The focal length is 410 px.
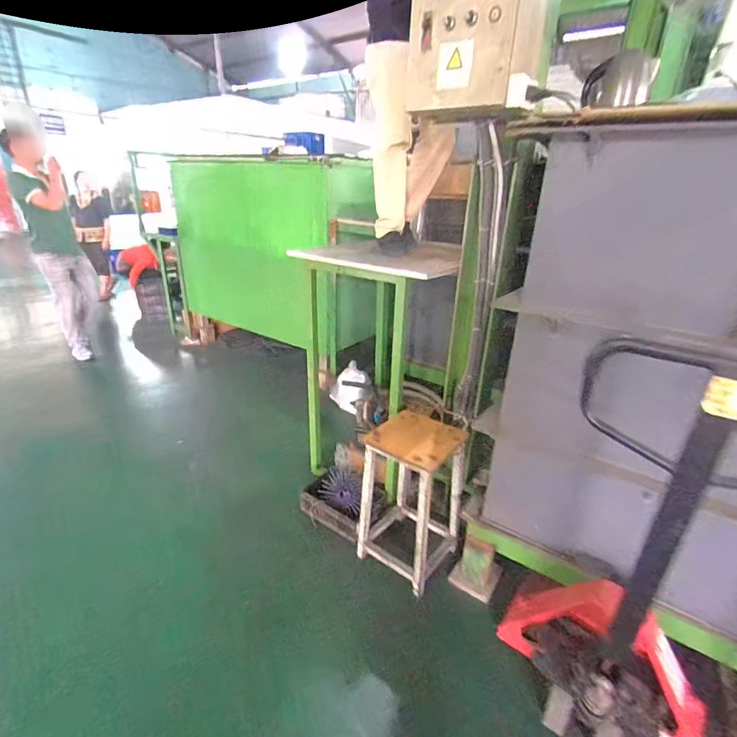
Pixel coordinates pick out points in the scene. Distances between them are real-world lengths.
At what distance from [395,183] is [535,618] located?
5.551ft

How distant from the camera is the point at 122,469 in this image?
2.091 meters

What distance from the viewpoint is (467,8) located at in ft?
3.284

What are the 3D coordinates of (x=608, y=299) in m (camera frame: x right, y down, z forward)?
(0.616, -0.176, 1.059)

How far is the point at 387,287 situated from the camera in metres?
2.351

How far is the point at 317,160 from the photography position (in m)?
2.492

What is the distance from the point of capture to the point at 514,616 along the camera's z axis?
4.672ft

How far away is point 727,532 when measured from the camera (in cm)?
106.8

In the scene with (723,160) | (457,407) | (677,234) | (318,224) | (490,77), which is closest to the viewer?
(723,160)

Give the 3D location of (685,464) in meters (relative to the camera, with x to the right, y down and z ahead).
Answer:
(0.550, 0.167, 0.715)

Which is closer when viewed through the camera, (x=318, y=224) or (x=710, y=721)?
(x=710, y=721)

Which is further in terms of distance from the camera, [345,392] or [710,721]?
[345,392]

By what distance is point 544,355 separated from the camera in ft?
3.899

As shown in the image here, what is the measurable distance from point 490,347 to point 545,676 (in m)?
1.017

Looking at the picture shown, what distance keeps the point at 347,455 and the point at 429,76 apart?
5.194ft

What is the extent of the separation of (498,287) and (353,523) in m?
1.188

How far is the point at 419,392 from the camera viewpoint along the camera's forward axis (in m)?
2.703

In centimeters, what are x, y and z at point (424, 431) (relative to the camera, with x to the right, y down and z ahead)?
(21.3, 24.0, 157.7)

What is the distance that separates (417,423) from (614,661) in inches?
36.24

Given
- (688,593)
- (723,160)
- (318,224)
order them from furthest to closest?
1. (318,224)
2. (688,593)
3. (723,160)

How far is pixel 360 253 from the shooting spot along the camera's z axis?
2010mm

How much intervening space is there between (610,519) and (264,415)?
1.759 metres

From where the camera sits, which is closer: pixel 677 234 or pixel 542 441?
pixel 677 234
